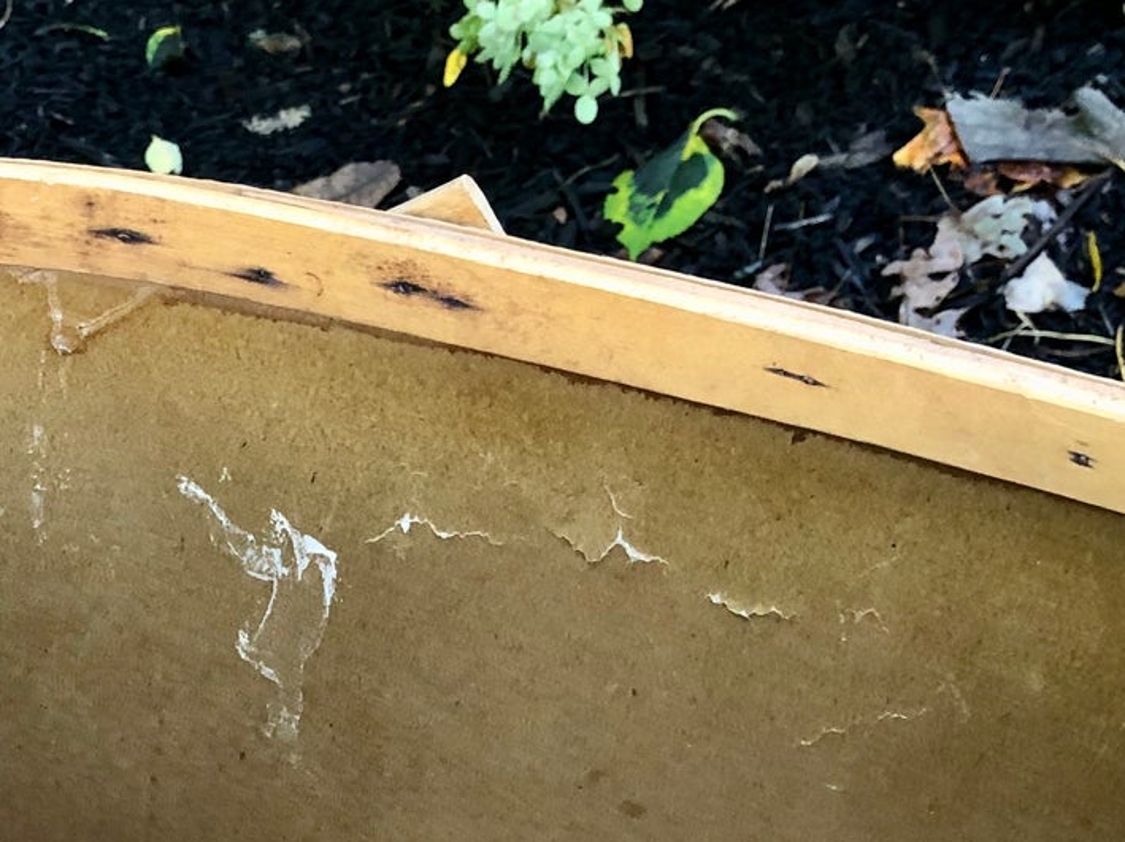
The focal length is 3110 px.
Input: dist the fallen leaf at 1048,129 to the green leaf at 667,191 (inches)? Use a full sentence.
Output: The distance separating the fallen leaf at 1048,129 and the green leaf at 667,191 is roughly 6.1 inches.
